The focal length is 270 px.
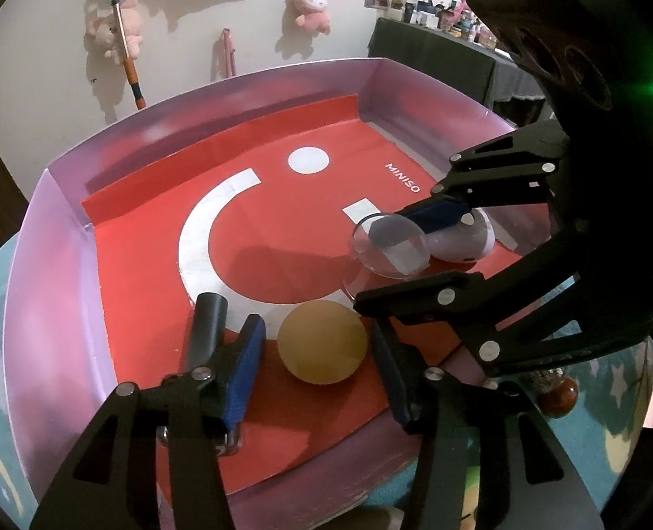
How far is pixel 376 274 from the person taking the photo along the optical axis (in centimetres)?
11.5

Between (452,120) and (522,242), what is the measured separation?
0.116 meters

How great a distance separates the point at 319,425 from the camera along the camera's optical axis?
0.336 feet

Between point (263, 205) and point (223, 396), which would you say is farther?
point (263, 205)

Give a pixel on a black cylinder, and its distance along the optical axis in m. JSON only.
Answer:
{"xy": [207, 324], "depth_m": 0.111}

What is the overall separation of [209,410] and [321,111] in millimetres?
230

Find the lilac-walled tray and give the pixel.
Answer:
(53, 281)

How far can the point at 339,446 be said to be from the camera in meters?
0.096

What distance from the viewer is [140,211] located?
161 mm

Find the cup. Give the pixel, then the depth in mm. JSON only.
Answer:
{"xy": [390, 248], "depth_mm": 120}

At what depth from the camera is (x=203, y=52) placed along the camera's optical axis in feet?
2.267

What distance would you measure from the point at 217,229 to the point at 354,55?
1.384 meters

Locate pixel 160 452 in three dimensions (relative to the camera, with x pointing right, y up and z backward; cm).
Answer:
(-7.6, -9.0, -8.5)

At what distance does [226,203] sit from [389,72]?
19.7cm

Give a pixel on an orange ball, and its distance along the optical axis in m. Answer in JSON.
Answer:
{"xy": [323, 343], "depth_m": 0.108}

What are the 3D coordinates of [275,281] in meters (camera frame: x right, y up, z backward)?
(-0.028, -0.009, -0.143)

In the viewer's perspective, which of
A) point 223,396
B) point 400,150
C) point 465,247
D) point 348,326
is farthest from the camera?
point 400,150

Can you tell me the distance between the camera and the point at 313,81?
189 millimetres

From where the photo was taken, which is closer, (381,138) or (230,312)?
(230,312)

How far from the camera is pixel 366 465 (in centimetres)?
9.0

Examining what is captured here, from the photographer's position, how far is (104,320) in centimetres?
11.8
